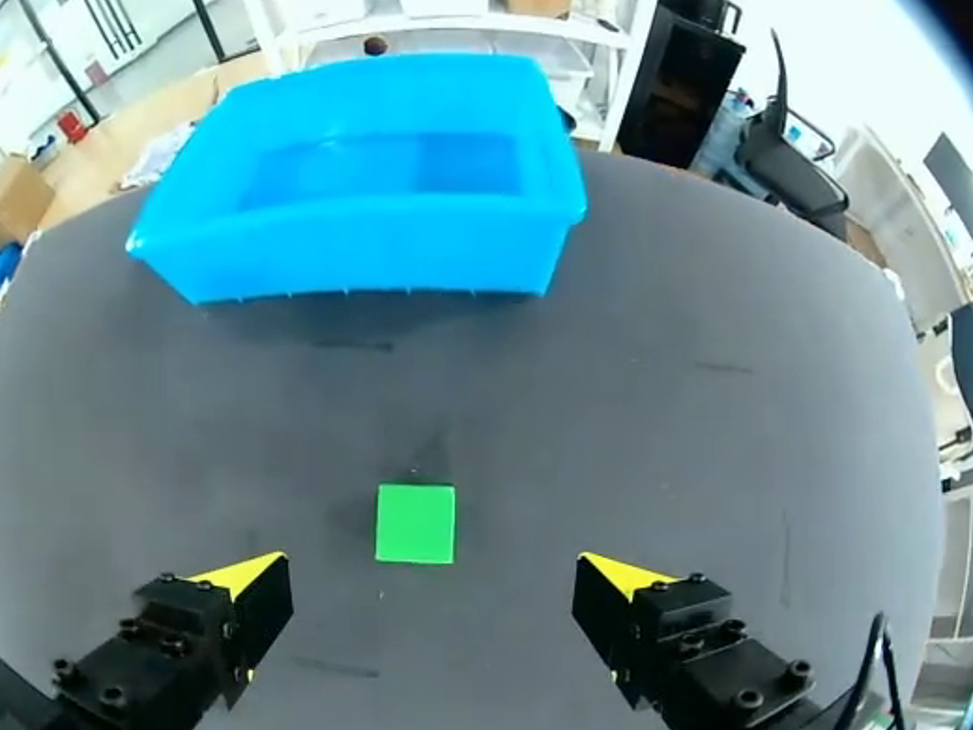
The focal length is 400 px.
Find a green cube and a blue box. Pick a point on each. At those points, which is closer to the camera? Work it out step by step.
Green cube: pixel (418, 521), depth ≈ 14.3 cm
Blue box: pixel (362, 173), depth ≈ 22.4 cm
Compare the depths: 14.3 < 22.4
Closer to the camera: green cube
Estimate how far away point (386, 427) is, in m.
0.180
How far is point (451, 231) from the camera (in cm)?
15.3
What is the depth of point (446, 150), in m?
0.228
